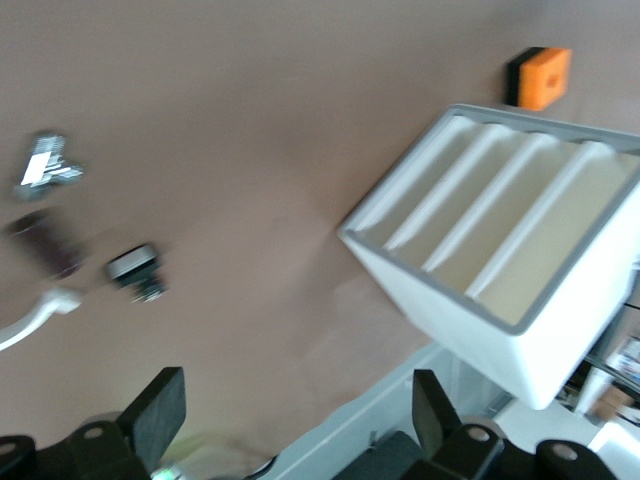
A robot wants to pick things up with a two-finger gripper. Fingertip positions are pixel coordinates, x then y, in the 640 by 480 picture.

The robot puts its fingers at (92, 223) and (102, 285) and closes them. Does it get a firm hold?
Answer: No

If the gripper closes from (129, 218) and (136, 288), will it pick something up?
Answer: No

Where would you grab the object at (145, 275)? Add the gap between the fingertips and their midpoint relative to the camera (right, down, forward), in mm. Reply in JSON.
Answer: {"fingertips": [[92, 285], [175, 253]], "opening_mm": 90, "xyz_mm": [-209, 28, 430]}

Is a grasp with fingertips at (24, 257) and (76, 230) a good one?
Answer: Yes

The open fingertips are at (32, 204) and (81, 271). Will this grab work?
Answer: Yes

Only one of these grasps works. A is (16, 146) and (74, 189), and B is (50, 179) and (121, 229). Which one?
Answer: A

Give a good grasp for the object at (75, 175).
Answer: [[14, 137], [72, 191]]

